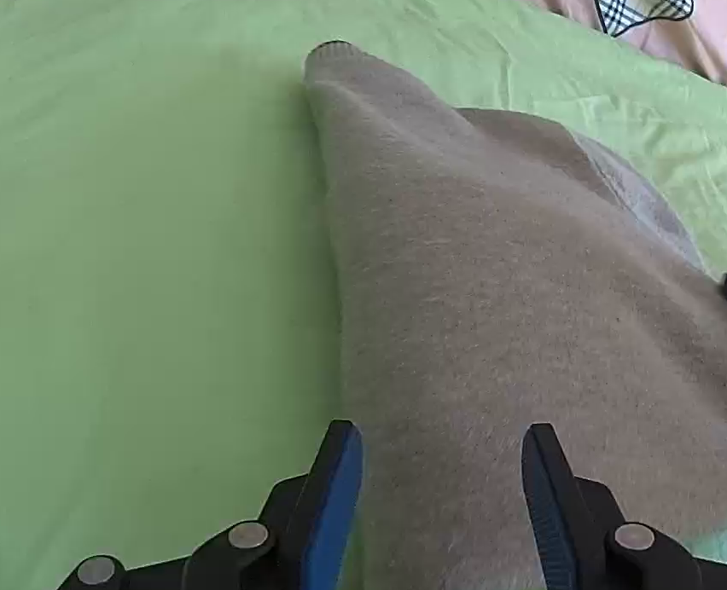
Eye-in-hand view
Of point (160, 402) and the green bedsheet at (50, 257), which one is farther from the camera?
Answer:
The more distant is the green bedsheet at (50, 257).
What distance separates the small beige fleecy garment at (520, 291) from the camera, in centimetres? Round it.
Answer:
Close to 19 centimetres.
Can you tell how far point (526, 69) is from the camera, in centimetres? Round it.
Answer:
It's roughly 47 centimetres from the lens.
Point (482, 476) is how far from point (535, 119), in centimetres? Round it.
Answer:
approx 26 centimetres
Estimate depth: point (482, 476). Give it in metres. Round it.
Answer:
Somewhere near 0.15 metres.
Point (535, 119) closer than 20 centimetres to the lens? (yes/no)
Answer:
No
